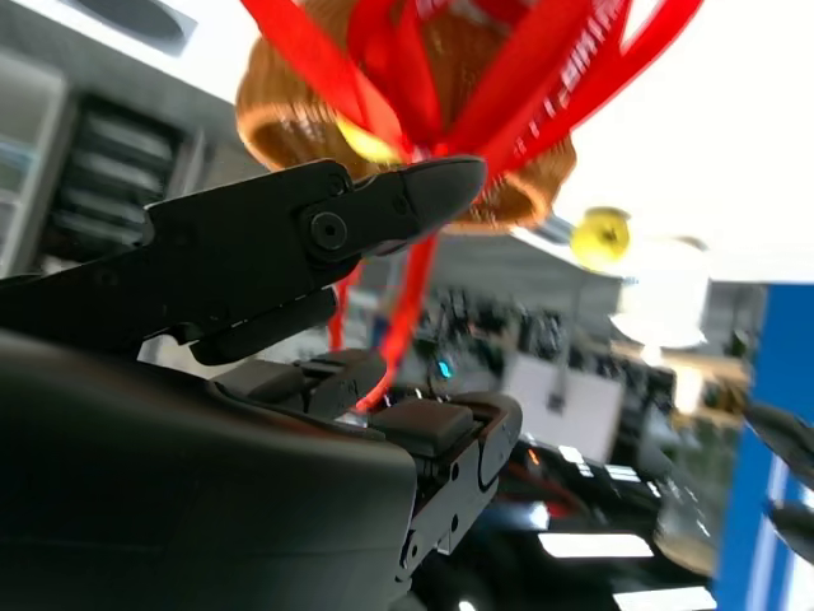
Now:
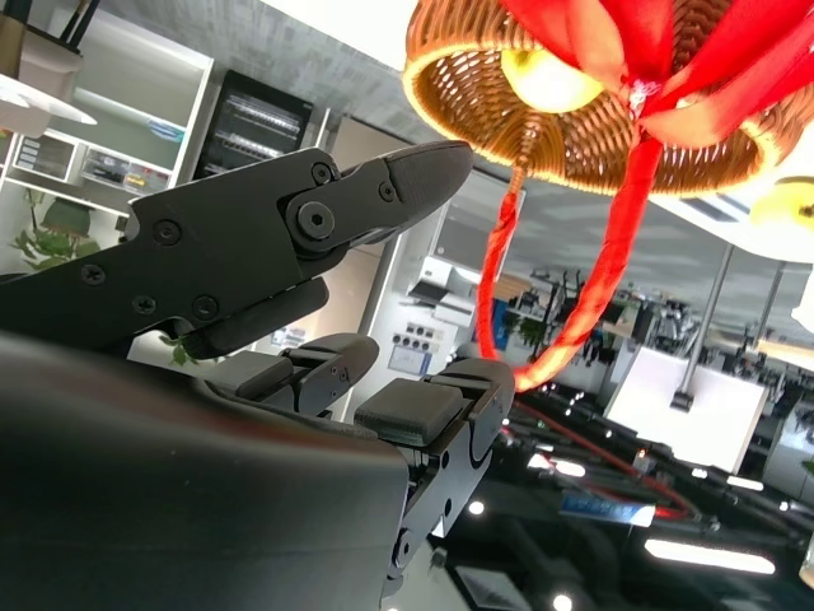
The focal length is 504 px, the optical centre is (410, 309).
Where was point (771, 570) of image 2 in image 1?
[648, 548]
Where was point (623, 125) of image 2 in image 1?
hidden
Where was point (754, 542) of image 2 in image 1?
[633, 526]
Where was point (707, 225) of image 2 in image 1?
[549, 248]
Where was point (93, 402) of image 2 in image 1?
on the gripper
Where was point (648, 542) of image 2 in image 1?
[545, 544]
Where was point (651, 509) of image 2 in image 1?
[546, 510]
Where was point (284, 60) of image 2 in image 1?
[150, 86]
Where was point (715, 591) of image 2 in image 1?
[604, 576]
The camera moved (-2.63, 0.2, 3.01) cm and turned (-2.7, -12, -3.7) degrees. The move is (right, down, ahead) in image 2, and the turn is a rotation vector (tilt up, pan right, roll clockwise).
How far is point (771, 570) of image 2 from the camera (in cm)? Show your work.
Same point in image 1: (648, 548)
Lens distortion: small
Corrected for the turn = (648, 548) rotated by (2.7, 12, 3.7) degrees = (768, 568)
Shift in x = 768 − 771 = -3 px, too small to triangulate
Estimated depth ≈ 404.1 cm
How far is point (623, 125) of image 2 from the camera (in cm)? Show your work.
Same point in image 1: hidden, so can't triangulate
Estimated depth ≈ 30.0 cm
